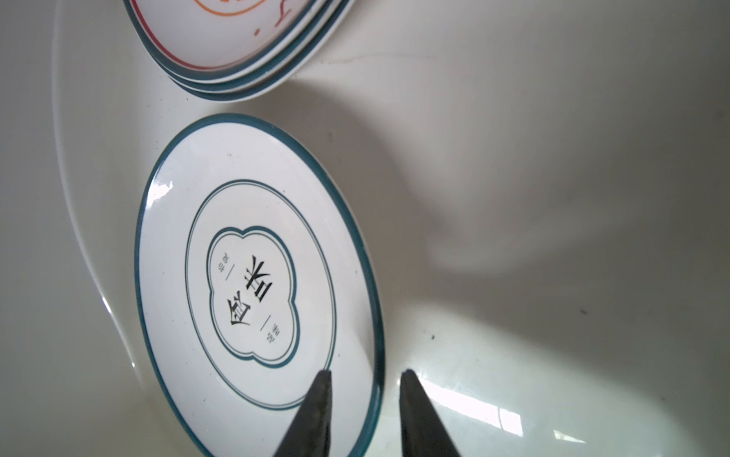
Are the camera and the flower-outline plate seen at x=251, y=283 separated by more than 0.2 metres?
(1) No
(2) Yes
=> (1)
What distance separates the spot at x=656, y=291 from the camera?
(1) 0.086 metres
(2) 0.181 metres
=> (1)
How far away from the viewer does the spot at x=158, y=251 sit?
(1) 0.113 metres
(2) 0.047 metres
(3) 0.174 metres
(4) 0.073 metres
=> (3)
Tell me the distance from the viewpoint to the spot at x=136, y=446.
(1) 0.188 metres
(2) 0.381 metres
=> (1)
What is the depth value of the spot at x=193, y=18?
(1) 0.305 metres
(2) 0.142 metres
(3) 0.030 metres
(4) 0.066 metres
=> (2)
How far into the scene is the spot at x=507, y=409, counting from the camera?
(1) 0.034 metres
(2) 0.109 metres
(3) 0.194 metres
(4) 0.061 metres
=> (2)
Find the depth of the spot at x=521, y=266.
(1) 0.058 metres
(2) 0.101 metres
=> (2)
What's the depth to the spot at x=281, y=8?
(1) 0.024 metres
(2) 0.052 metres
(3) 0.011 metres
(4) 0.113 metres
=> (4)
